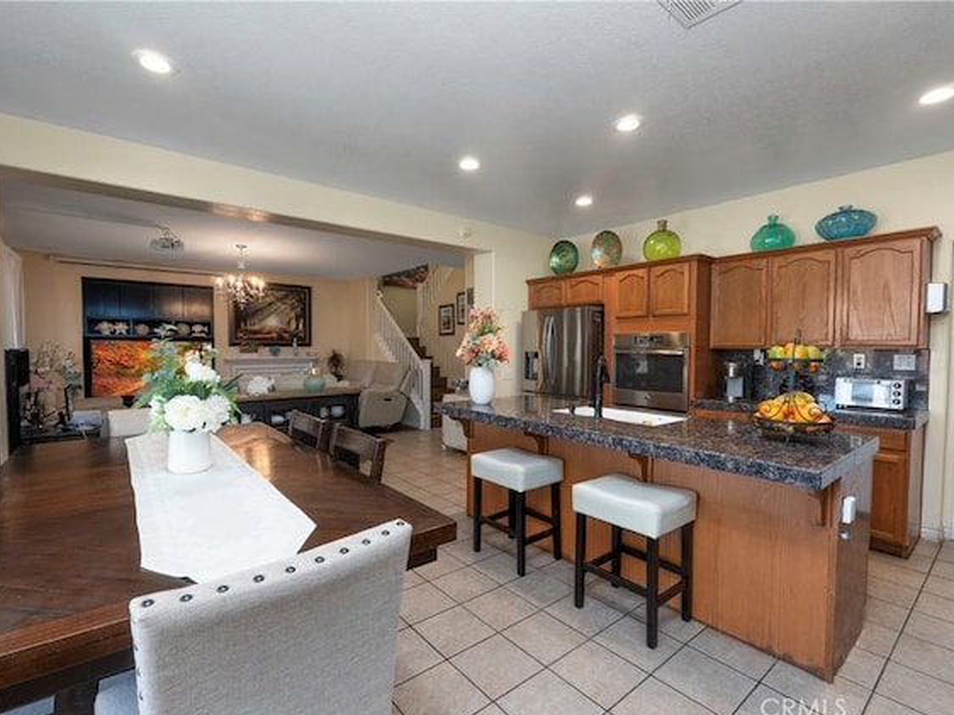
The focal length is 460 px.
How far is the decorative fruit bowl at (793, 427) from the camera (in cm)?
187.3
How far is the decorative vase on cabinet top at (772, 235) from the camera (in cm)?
363.9
